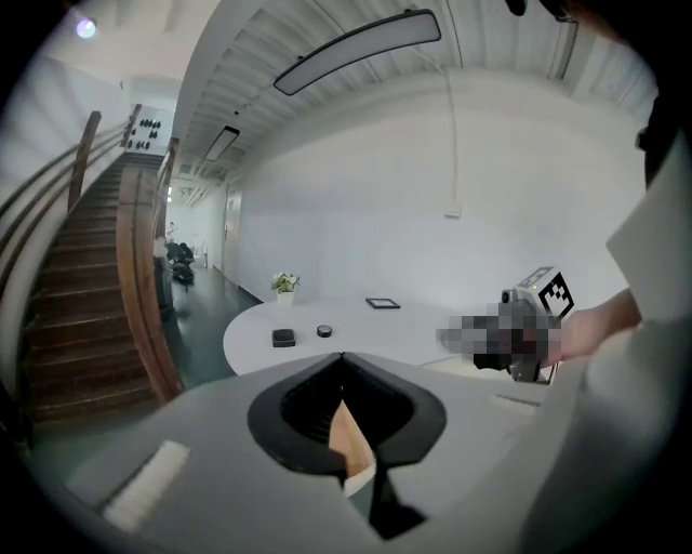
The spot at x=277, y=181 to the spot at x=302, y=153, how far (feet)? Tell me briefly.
I'd say 1.6 feet.
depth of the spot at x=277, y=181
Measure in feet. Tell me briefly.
Somewhere near 6.0 feet.
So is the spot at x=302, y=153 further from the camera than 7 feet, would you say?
no
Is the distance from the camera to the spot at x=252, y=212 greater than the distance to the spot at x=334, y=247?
yes
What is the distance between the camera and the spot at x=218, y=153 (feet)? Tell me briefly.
Close to 6.0 feet.
